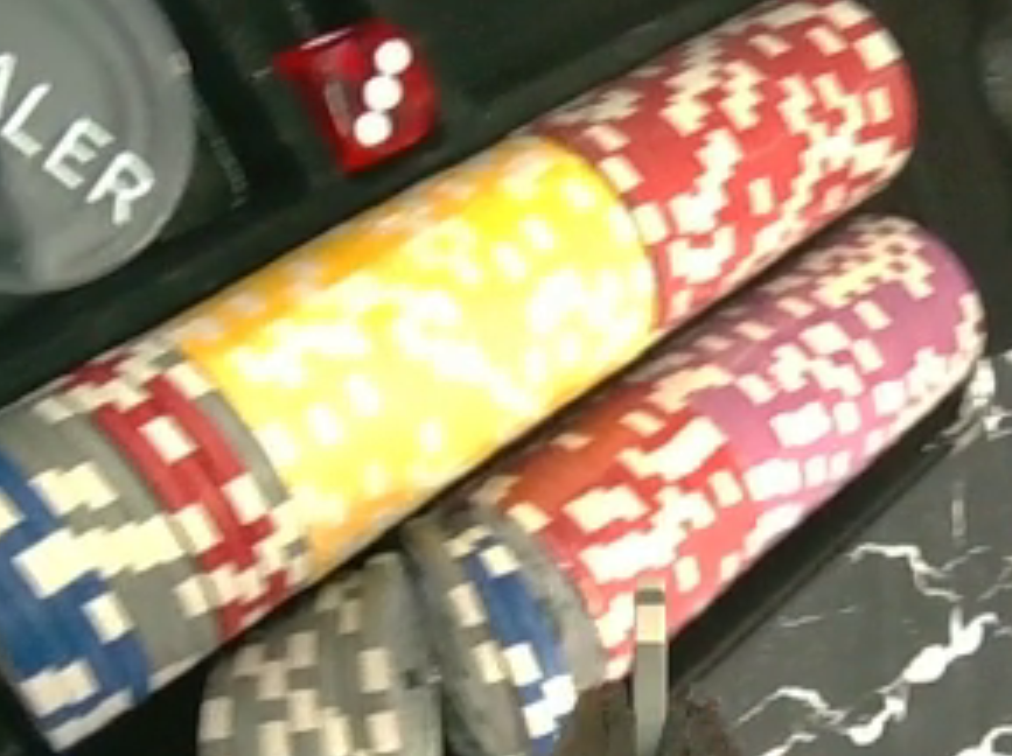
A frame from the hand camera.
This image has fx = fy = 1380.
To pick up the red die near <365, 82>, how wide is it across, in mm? Close to 18 millimetres.
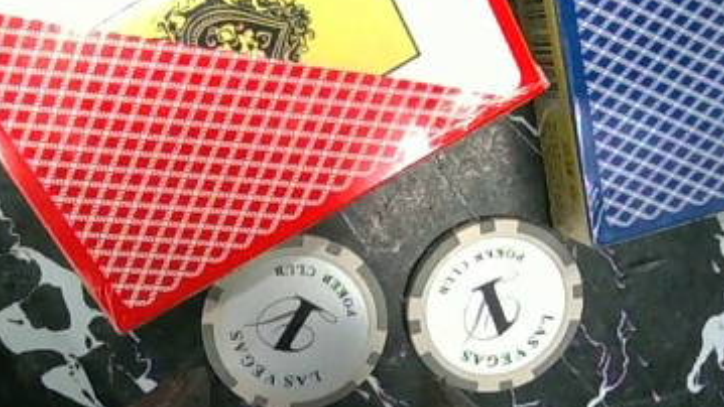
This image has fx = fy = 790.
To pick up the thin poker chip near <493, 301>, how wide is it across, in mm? Close to 39 millimetres.
